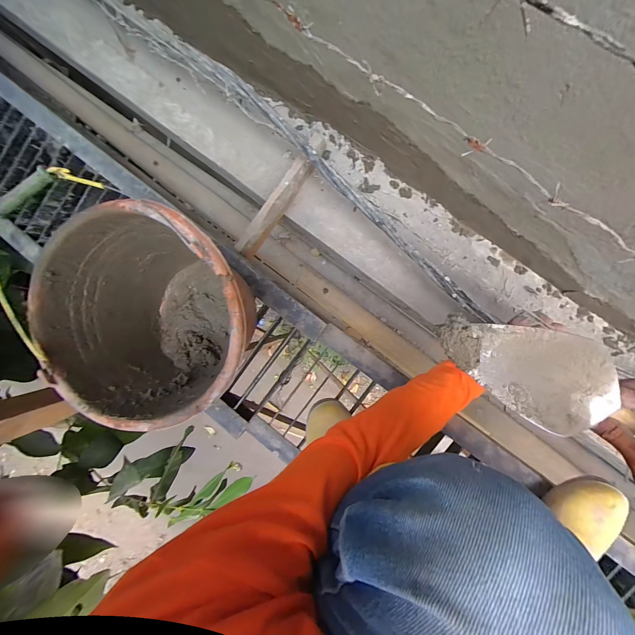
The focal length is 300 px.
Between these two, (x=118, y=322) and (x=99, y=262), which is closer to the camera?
(x=99, y=262)

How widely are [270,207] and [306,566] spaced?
573mm

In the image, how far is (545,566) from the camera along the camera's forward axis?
0.134 metres

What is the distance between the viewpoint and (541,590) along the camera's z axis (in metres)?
0.128

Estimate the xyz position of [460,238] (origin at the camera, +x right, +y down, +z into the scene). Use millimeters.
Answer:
(291, -161, 606)

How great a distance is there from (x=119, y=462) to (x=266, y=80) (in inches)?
37.74

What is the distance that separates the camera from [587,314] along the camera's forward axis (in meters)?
0.578

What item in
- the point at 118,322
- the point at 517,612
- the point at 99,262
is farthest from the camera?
the point at 118,322

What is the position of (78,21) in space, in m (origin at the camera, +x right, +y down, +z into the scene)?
(-0.562, -0.696, 0.701)

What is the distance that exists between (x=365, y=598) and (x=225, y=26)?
811 millimetres

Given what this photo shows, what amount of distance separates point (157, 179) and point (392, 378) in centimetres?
99.9

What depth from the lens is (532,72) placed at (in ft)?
0.902

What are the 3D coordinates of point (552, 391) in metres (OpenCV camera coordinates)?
(0.223, 0.070, 0.283)

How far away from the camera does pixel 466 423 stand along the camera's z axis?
20.55 inches

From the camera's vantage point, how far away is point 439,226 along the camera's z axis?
0.613m

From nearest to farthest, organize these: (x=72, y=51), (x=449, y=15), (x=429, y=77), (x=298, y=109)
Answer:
(x=449, y=15) → (x=429, y=77) → (x=298, y=109) → (x=72, y=51)

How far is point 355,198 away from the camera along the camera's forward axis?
1.667 ft

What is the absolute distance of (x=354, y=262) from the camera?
2.113 ft

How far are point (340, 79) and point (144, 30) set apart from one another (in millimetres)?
414

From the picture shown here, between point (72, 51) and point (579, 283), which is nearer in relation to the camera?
point (579, 283)

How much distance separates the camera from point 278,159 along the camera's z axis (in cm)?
66.3

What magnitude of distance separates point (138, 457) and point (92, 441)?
0.316 metres

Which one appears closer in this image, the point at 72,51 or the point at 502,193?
the point at 502,193
